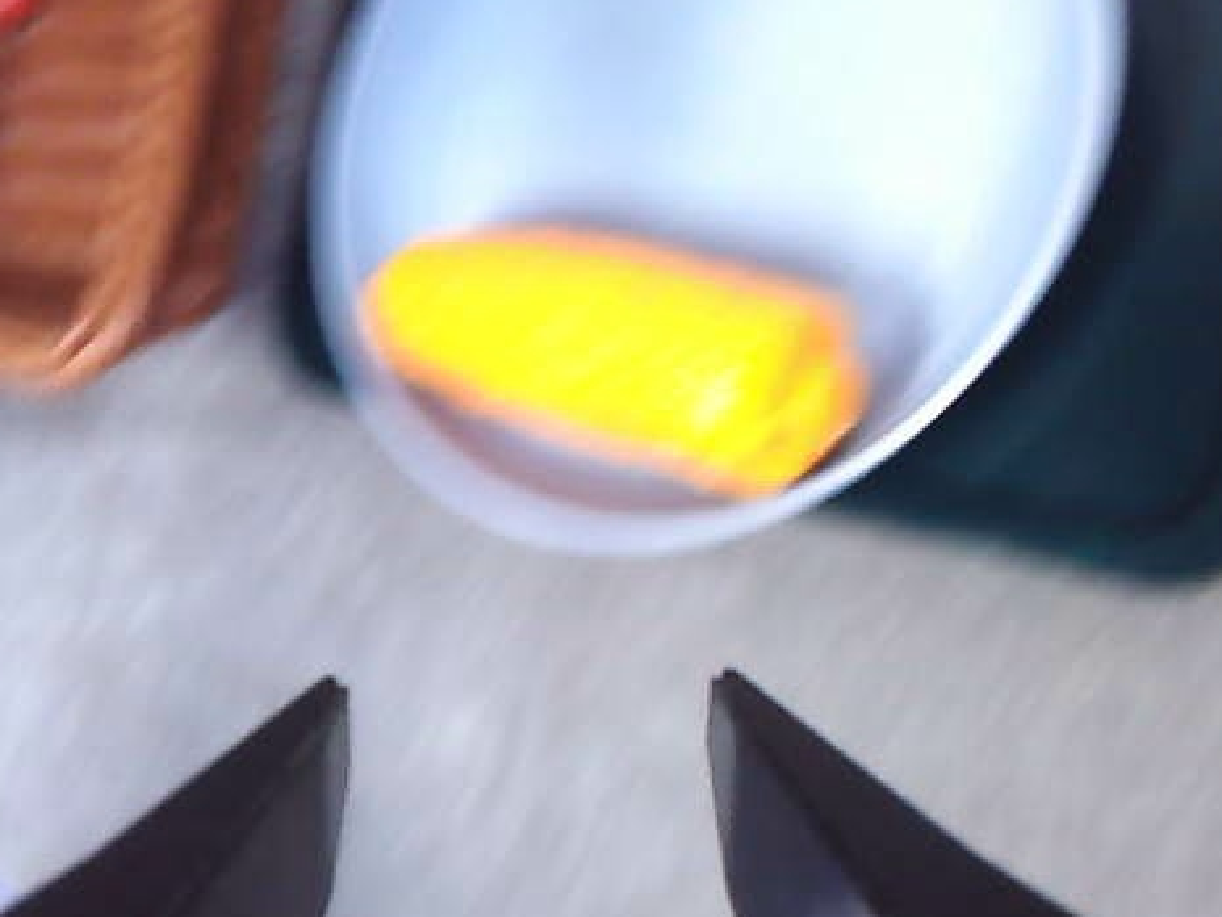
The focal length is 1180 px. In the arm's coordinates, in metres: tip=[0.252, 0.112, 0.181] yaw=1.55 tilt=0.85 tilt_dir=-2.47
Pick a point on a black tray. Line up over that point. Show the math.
Black tray: pixel (1131, 437)
Spot straight below the gripper: (969, 726)
Gap right in the picture ≈ 0.037 m
Gap up in the picture ≈ 0.056 m
Picture right, in the arm's axes = (cos(yaw), sin(yaw)) = (cos(1.55), sin(1.55)) = (0.021, 1.000)
Picture up, in the arm's axes = (-sin(yaw), cos(yaw)) = (-1.000, 0.021)
Move = gap right * picture right + gap up * picture up = 0.037 * (0.021, 1.000) + 0.056 * (-1.000, 0.021) = (-0.055, 0.038) m
Goal = tip + move = (0.252, 0.112) + (-0.055, 0.038) = (0.197, 0.150) m
Length of the move = sqrt((-0.055)^2 + 0.038^2) = 0.067 m
Lined up to begin with (within 0.02 m)? 0.067 >= 0.02, so no
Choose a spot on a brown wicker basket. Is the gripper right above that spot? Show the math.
Brown wicker basket: pixel (22, 195)
Spot straight below the gripper: (969, 726)
Gap right in the picture ≈ -0.327 m
Gap up in the picture ≈ 0.192 m
Picture right, in the arm's axes = (cos(yaw), sin(yaw)) = (cos(1.55), sin(1.55)) = (0.021, 1.000)
Picture up, in the arm's axes = (-sin(yaw), cos(yaw)) = (-1.000, 0.021)
Move = gap right * picture right + gap up * picture up = -0.327 * (0.021, 1.000) + 0.192 * (-1.000, 0.021) = (-0.199, -0.323) m
Goal = tip + move = (0.252, 0.112) + (-0.199, -0.323) = (0.053, -0.211) m
Length of the move = sqrt((-0.199)^2 + (-0.323)^2) = 0.379 m
Lined up (within 0.02 m)? 0.379 >= 0.02, so no
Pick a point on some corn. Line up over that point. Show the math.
Corn: pixel (705, 371)
Spot straight below the gripper: (969, 726)
Gap right in the picture ≈ -0.030 m
Gap up in the picture ≈ 0.067 m
Picture right, in the arm's axes = (cos(yaw), sin(yaw)) = (cos(1.55), sin(1.55)) = (0.021, 1.000)
Picture up, in the arm's axes = (-sin(yaw), cos(yaw)) = (-1.000, 0.021)
Move = gap right * picture right + gap up * picture up = -0.030 * (0.021, 1.000) + 0.067 * (-1.000, 0.021) = (-0.068, -0.029) m
Goal = tip + move = (0.252, 0.112) + (-0.068, -0.029) = (0.184, 0.083) m
Length of the move = sqrt((-0.068)^2 + (-0.029)^2) = 0.074 m
Lined up to begin with (within 0.02 m)? 0.074 >= 0.02, so no
